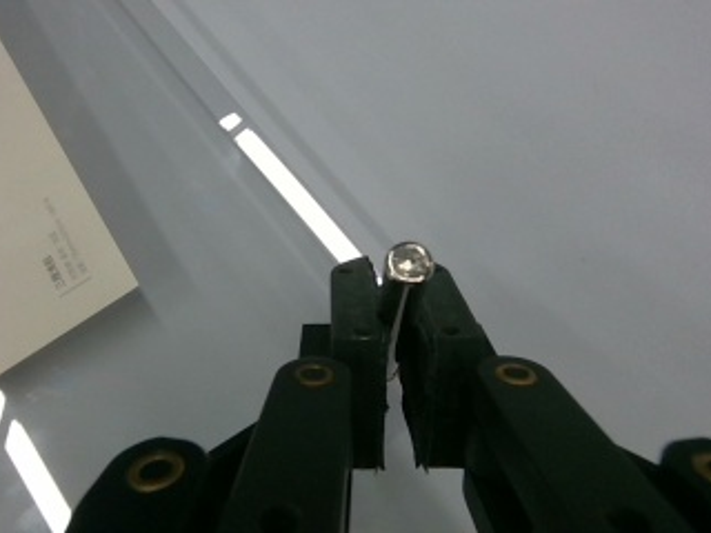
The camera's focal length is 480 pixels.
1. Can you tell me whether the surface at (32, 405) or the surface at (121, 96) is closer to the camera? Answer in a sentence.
Weighing the surface at (32, 405) against the surface at (121, 96) for camera distance, the nearer is the surface at (32, 405).
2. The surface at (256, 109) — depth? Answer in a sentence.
The estimated depth of the surface at (256, 109) from the camera is 172 mm.
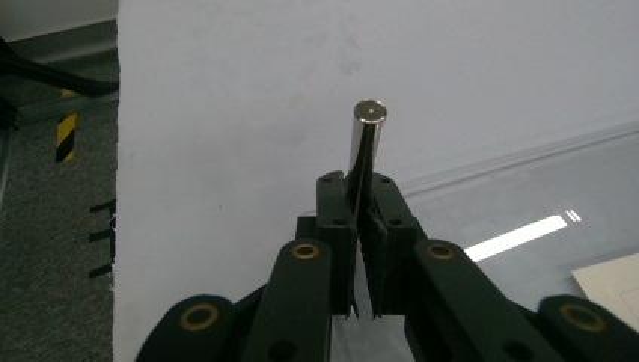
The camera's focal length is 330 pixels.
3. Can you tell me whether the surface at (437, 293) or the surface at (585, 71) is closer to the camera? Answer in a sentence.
Weighing the surface at (437, 293) against the surface at (585, 71) for camera distance, the nearer is the surface at (437, 293).
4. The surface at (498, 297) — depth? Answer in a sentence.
The estimated depth of the surface at (498, 297) from the camera is 58 mm.
